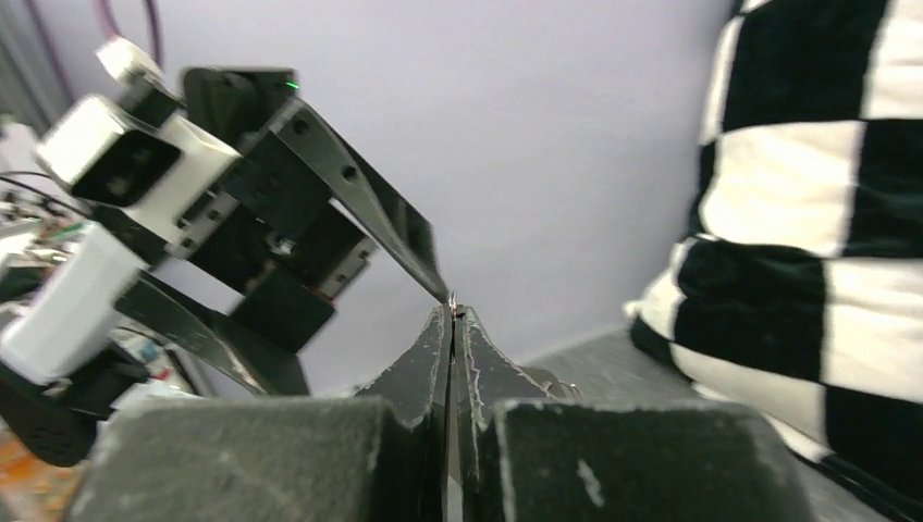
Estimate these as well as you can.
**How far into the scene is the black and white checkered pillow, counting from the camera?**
About 46 cm.

